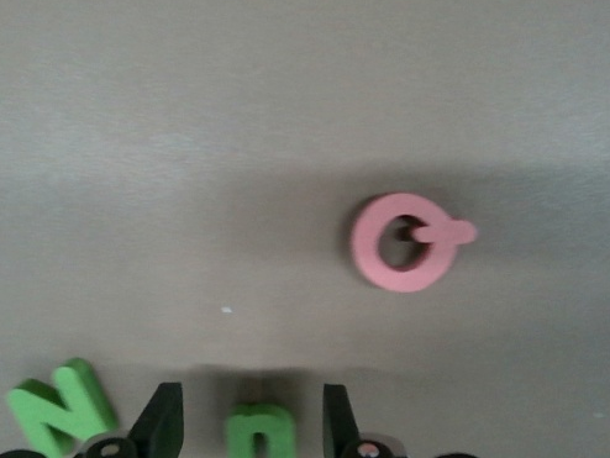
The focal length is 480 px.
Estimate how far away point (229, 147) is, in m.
0.163
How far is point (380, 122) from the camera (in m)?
0.159
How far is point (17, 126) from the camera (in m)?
0.166
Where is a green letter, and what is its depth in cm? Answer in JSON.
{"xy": [74, 410], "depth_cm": 17.2}
